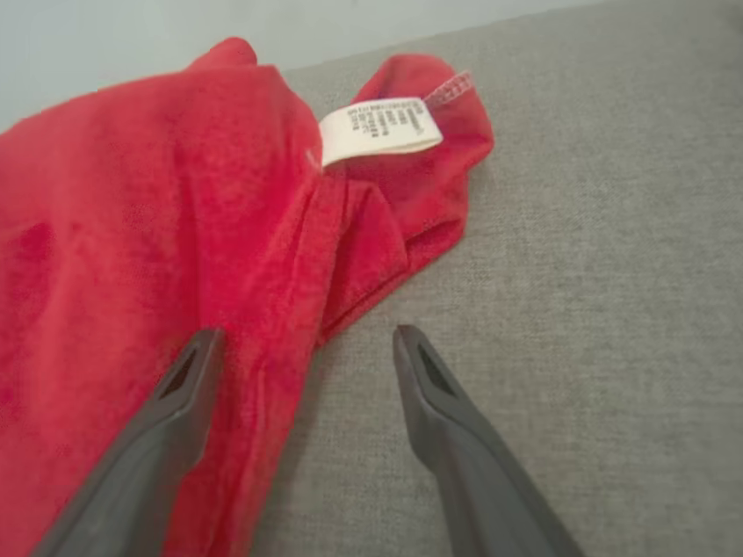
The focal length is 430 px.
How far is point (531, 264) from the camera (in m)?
0.131
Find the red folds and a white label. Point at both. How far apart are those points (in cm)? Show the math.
Red folds: pixel (68, 269), depth ~ 10.5 cm
White label: pixel (381, 128), depth ~ 11.9 cm
Offset across the image ~ 8.9 cm
Depth offset = 11.9 - 10.5 = 1.4 cm
Distance = sqrt(offset across the image**2 + depth offset**2) = sqrt(8.9**2 + 1.4**2) = 9.0 cm
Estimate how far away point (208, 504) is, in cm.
10.0
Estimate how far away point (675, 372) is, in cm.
10.3
